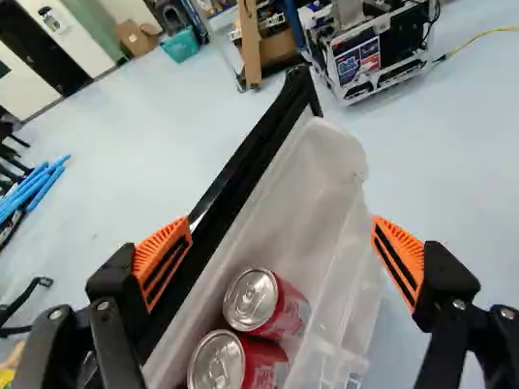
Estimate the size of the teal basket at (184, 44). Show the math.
Actual span: about 48.6 cm
Opposite edges: (168, 53), (195, 39)
Apparent span = sqrt((195 - 168)^2 + (53 - 39)^2) = 30 px
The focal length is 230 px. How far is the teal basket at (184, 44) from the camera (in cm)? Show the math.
Depth = focal length * actual span / apparent span = 230 * 48.6 / 30 = 372.6 cm
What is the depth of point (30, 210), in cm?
230.7
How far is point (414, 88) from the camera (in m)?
1.376
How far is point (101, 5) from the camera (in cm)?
523.9
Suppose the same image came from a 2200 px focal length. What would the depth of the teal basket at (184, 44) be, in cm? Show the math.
Depth = focal length * actual span / apparent span = 2200 * 48.6 / 30 = 3564.0 cm
